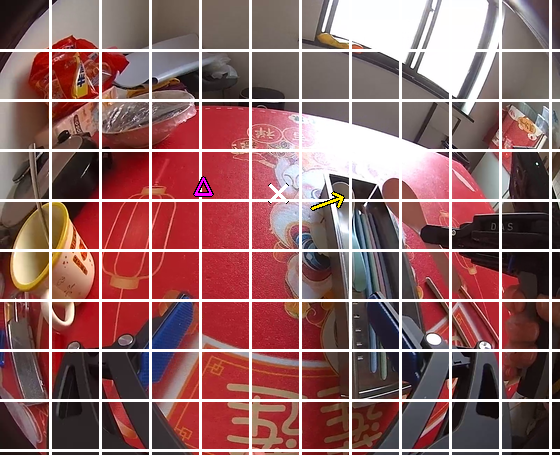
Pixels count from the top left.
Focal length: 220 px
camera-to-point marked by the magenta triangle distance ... 11.4 inches
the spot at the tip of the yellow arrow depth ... 11.0 inches
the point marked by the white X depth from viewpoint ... 12.0 inches
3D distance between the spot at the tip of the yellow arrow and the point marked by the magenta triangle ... 7.6 inches
